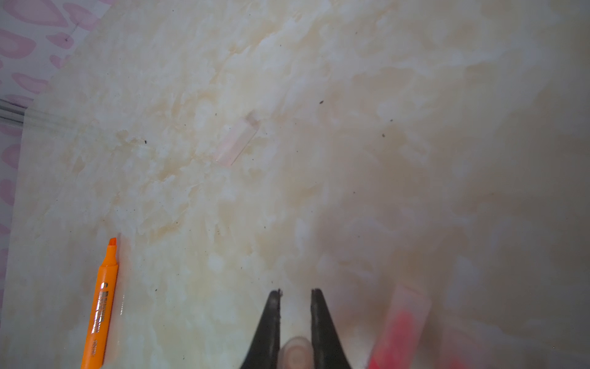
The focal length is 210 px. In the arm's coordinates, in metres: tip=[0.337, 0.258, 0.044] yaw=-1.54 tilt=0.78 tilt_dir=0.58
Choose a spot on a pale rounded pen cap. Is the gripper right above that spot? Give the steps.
Pale rounded pen cap: at (295, 351)
Going straight down, the gripper lands at: (317, 283)
Error right in the image ~ -0.016 m
Error up in the image ~ -0.038 m
Image right, in the arm's axes = (cos(yaw), sin(yaw)) = (cos(-1.54), sin(-1.54)) = (0.031, -1.000)
Image up, in the arm's axes = (-sin(yaw), cos(yaw)) = (1.000, 0.031)
Move = error right * image right + error up * image up = -0.016 * (0.031, -1.000) + (-0.038) * (1.000, 0.031) = (-0.038, 0.015) m
Goal = tip + move = (0.337, 0.258) + (-0.038, 0.015) = (0.299, 0.273) m
Length of the move = sqrt((-0.038)**2 + 0.015**2) = 0.041 m
Lined up (within 0.02 m)? 0.041 >= 0.02, so no
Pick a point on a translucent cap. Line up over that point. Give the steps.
Translucent cap: at (237, 143)
Going straight down, the gripper lands at: (317, 283)
Error right in the image ~ -0.065 m
Error up in the image ~ 0.094 m
Image right, in the arm's axes = (cos(yaw), sin(yaw)) = (cos(-1.54), sin(-1.54)) = (0.031, -1.000)
Image up, in the arm's axes = (-sin(yaw), cos(yaw)) = (1.000, 0.031)
Move = error right * image right + error up * image up = -0.065 * (0.031, -1.000) + 0.094 * (1.000, 0.031) = (0.092, 0.068) m
Goal = tip + move = (0.337, 0.258) + (0.092, 0.068) = (0.429, 0.326) m
Length of the move = sqrt(0.092**2 + 0.068**2) = 0.114 m
Lined up before the move (within 0.02 m)? 0.114 >= 0.02, so no
